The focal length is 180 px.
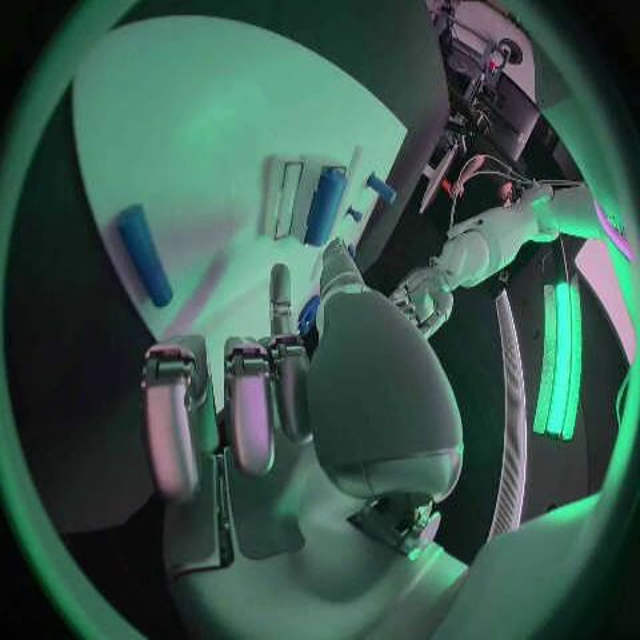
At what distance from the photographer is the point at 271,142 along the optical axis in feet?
0.32

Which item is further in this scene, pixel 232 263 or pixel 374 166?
pixel 374 166

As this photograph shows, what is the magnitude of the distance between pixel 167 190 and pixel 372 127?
0.702ft

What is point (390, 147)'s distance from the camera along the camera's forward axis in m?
0.22

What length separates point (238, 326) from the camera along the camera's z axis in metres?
0.20

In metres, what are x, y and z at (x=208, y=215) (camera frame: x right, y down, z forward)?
(-0.068, -0.052, 0.095)

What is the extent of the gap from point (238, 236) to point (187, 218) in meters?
0.04

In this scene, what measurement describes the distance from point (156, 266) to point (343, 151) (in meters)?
0.18

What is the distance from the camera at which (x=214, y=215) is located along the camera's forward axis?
0.323 ft

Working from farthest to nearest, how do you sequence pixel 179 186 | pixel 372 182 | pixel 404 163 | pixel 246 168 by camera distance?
pixel 404 163 → pixel 372 182 → pixel 246 168 → pixel 179 186

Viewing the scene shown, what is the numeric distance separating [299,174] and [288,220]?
34 millimetres

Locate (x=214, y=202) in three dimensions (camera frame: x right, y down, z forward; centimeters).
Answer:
(-6.3, -5.8, 9.3)

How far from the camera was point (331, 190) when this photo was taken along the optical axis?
13.4 centimetres

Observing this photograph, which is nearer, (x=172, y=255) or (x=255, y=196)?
(x=172, y=255)

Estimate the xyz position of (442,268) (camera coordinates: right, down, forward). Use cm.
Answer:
(25.5, -8.1, 30.7)

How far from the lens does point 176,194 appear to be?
70mm

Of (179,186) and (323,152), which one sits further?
(323,152)

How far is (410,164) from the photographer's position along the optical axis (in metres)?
0.35

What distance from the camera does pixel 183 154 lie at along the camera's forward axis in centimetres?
6.1

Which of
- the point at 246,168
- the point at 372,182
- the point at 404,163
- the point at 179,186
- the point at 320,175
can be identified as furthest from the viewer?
the point at 404,163

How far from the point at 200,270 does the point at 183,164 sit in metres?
0.06

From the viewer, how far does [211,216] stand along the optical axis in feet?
0.32

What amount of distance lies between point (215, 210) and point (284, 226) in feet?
0.20
